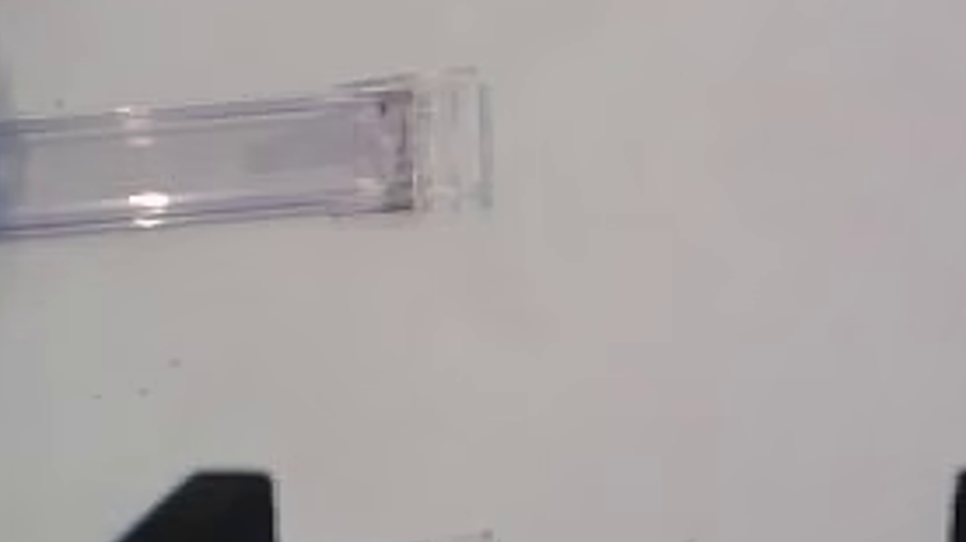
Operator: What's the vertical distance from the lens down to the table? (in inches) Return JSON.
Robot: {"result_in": 12.4}
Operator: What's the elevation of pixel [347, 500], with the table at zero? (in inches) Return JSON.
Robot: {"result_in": 0.0}
